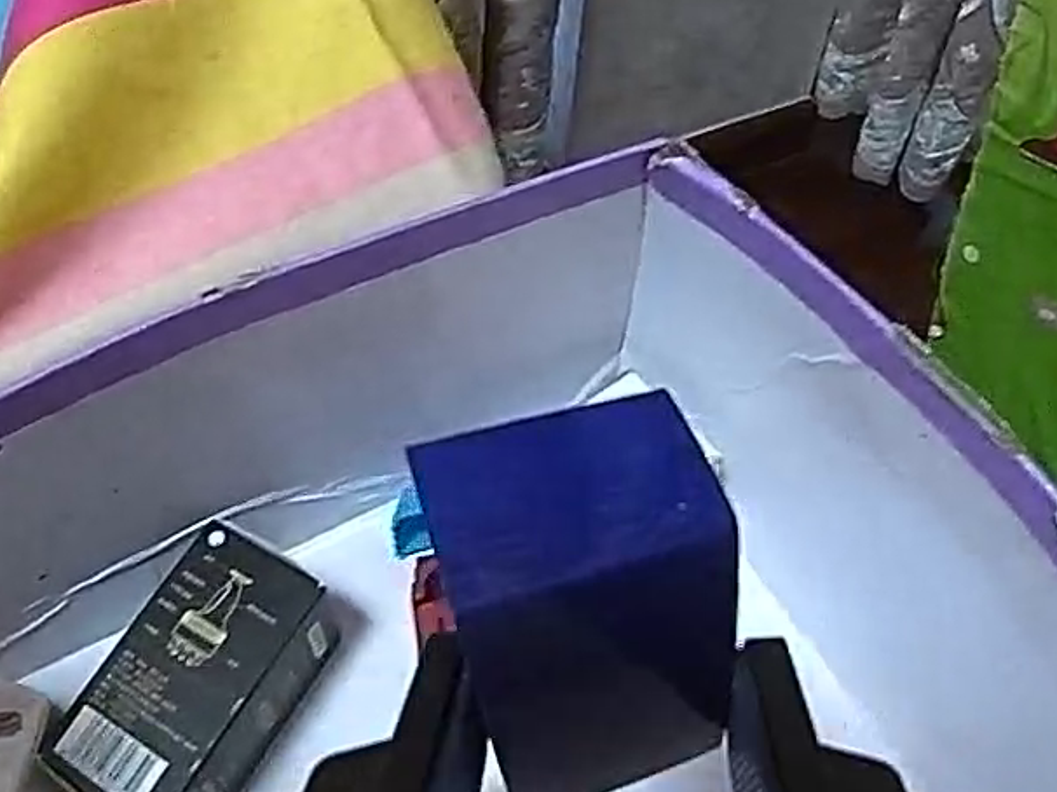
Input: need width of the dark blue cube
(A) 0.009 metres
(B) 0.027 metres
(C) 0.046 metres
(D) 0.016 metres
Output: (B)
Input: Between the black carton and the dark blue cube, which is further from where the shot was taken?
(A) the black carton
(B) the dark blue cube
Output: (A)
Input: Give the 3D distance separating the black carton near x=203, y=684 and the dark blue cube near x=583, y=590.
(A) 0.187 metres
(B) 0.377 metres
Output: (A)
